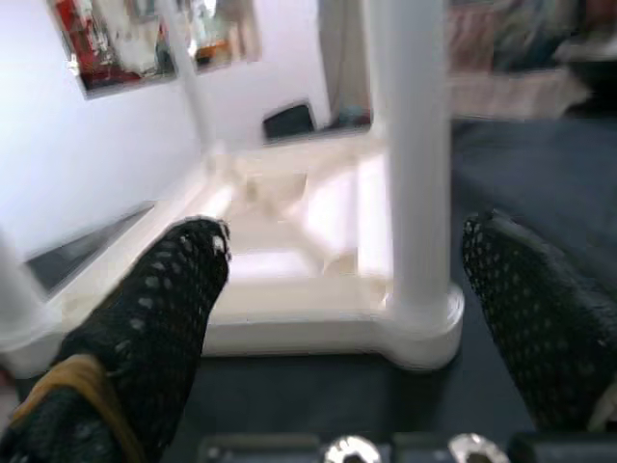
Of the two, the point at (423, 358) and the point at (111, 439), the farther is the point at (423, 358).
Relative to the camera, the point at (470, 233) sits at a depth of ten centimetres.
Measured point to point, the point at (423, 358) and the point at (111, 439) are twenty centimetres apart.
The point at (577, 388) lies at roughly six centimetres from the camera.
The point at (577, 388) lies at a distance from the point at (43, 400) of about nine centimetres.
